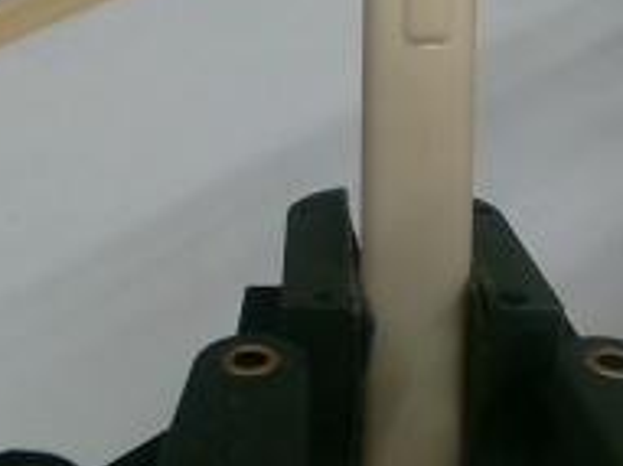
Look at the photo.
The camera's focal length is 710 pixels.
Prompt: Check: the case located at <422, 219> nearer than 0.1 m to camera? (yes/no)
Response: yes

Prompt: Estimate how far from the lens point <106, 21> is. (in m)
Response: 0.366 m

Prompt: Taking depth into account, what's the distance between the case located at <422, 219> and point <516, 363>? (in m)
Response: 0.018 m

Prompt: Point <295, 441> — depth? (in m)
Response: 0.062 m

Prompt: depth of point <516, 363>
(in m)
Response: 0.075 m

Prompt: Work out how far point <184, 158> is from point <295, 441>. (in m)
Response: 0.239 m

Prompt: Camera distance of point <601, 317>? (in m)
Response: 0.216 m

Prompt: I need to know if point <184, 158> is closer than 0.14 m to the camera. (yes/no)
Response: no

